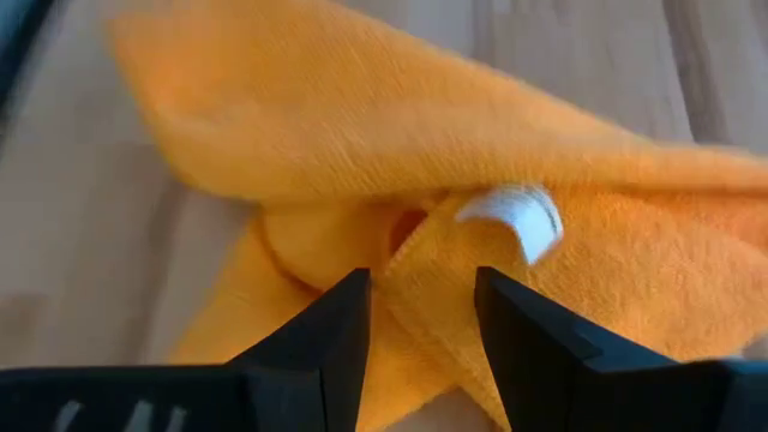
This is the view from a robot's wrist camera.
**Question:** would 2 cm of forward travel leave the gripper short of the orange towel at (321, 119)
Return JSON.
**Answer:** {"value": true}

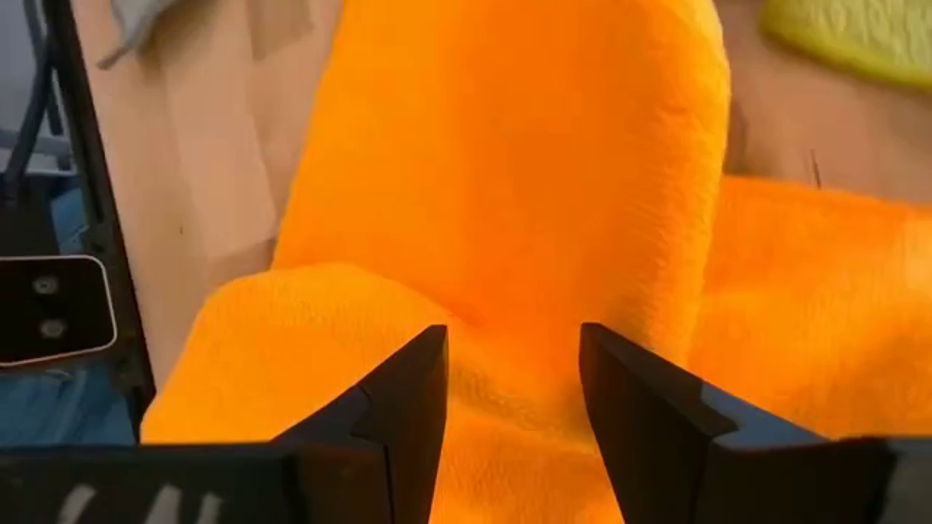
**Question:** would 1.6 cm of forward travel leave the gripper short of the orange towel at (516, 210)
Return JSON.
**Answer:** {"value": true}

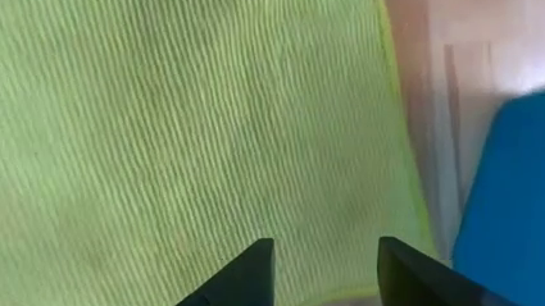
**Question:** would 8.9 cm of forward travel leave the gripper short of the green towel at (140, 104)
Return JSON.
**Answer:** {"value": false}

